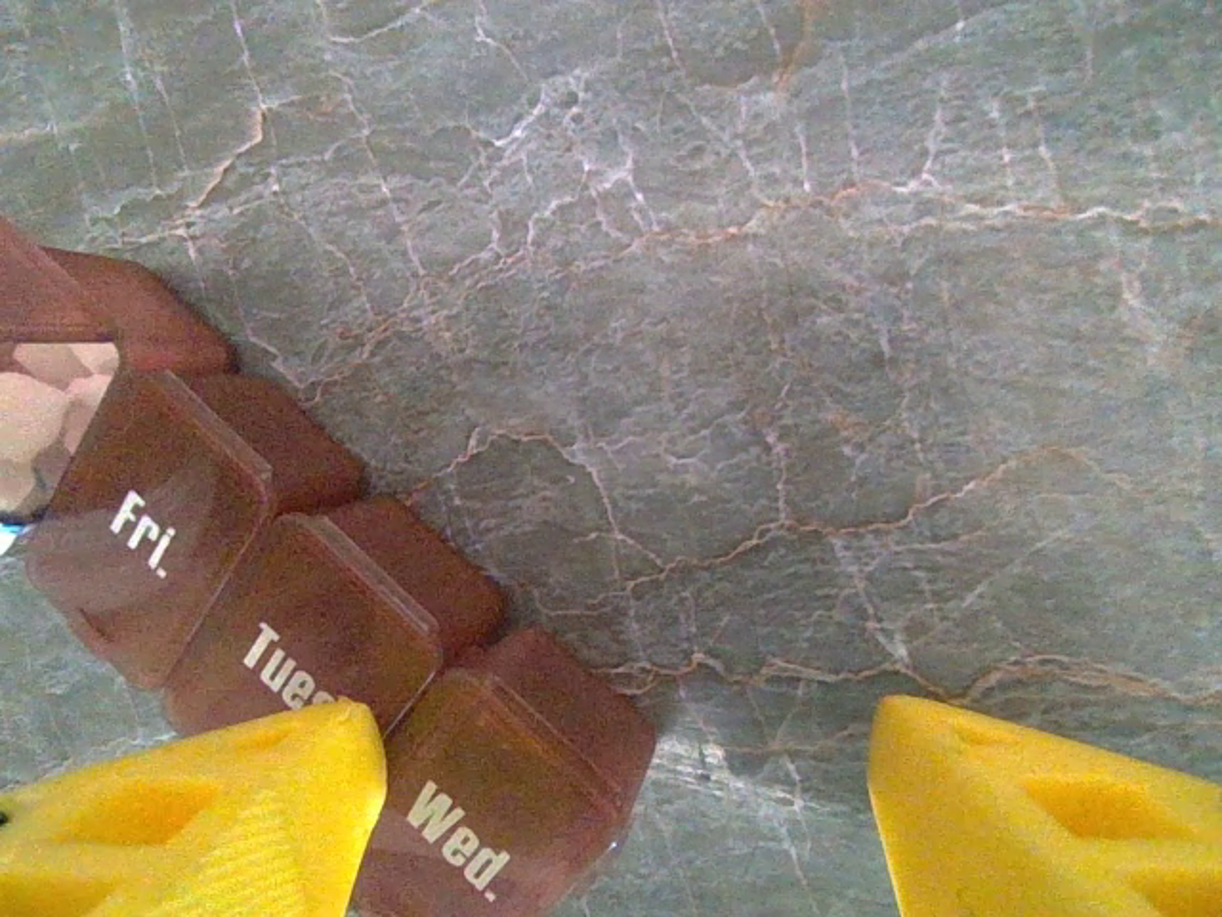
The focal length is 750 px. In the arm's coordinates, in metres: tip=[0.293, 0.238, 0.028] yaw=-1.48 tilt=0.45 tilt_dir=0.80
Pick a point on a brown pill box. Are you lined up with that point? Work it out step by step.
Brown pill box: at (520, 759)
Going straight down, the gripper lands at: (621, 733)
Gap right in the image ≈ -0.010 m
Gap up in the image ≈ -0.001 m
Image right, in the arm's axes = (cos(yaw), sin(yaw)) = (cos(-1.48), sin(-1.48)) = (0.091, -0.996)
Image up, in the arm's axes = (-sin(yaw), cos(yaw)) = (0.996, 0.091)
Move = gap right × image right + gap up × image up = -0.010 × (0.091, -0.996) + (-0.001) × (0.996, 0.091) = (-0.002, 0.010) m
Target = tip + move = (0.293, 0.238) + (-0.002, 0.010) = (0.291, 0.248) m
Distance to move = √((-0.002)² + 0.010²) = 0.010 m
Lined up (within 0.02 m)? 0.010 < 0.02, so yes
